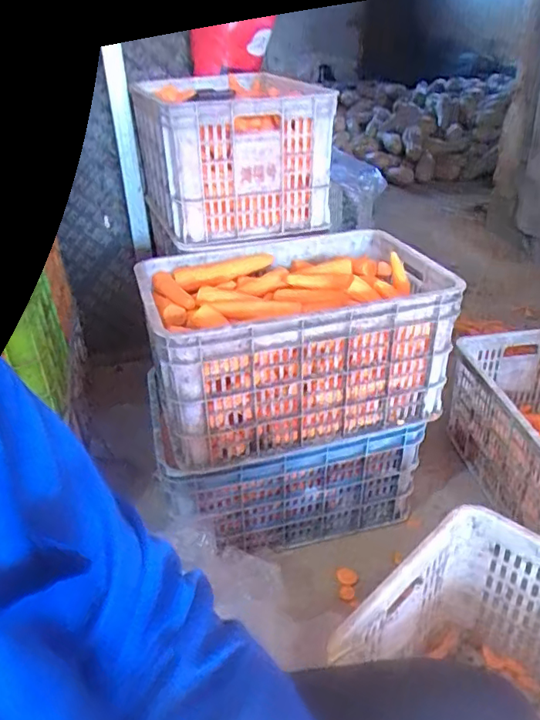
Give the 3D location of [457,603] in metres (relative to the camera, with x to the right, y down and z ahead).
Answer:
(0.321, 0.416, 0.951)

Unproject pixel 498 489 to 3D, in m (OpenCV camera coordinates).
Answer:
(0.499, 0.284, 1.215)

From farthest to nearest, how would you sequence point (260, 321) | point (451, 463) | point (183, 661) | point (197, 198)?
point (451, 463) → point (197, 198) → point (260, 321) → point (183, 661)

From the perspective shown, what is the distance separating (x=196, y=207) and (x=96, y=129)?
2.485ft

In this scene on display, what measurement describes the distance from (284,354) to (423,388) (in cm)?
29.8

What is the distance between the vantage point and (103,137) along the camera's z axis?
169.6cm

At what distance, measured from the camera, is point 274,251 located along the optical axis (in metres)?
1.19

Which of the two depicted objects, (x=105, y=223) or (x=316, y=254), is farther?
(x=105, y=223)

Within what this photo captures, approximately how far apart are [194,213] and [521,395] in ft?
3.12

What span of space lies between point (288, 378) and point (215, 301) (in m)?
0.19

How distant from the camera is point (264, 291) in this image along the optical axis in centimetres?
108.1

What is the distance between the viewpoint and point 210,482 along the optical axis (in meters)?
1.00

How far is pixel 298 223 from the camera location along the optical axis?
1.27 metres

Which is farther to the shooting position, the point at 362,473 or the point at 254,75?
the point at 254,75

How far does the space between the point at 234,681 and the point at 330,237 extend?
1043 mm

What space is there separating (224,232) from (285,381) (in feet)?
1.40

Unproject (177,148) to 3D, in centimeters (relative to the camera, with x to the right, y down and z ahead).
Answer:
(-18.6, -42.7, 112.4)

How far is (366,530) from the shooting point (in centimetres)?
119.6

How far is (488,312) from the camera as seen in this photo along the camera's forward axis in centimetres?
230.0

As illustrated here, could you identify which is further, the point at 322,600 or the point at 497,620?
the point at 322,600

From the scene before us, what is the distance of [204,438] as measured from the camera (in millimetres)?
934

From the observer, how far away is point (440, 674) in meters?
0.43

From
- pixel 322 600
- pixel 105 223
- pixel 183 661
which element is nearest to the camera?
pixel 183 661
